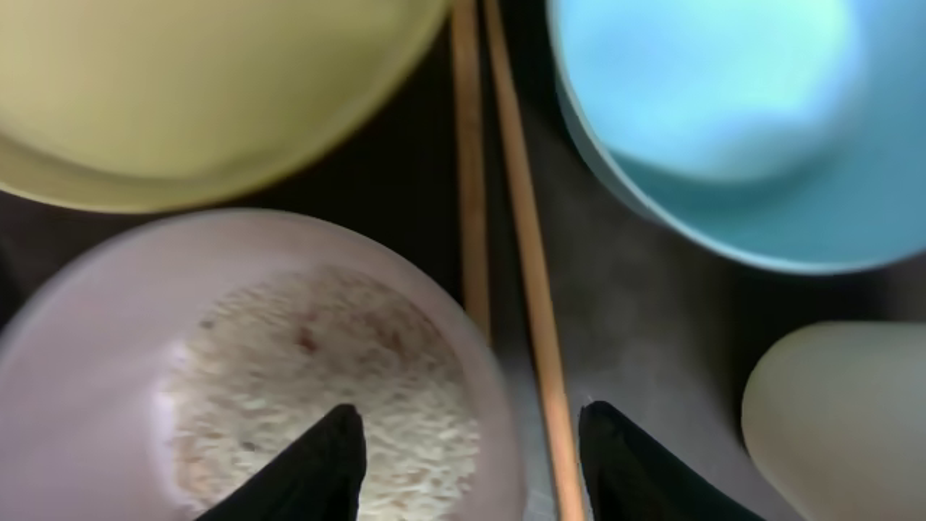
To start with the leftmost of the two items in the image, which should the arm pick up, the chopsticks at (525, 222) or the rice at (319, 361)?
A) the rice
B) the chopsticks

A

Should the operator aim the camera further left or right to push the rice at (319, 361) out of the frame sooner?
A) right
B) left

A

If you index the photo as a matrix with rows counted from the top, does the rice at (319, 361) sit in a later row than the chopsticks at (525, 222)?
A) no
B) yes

B

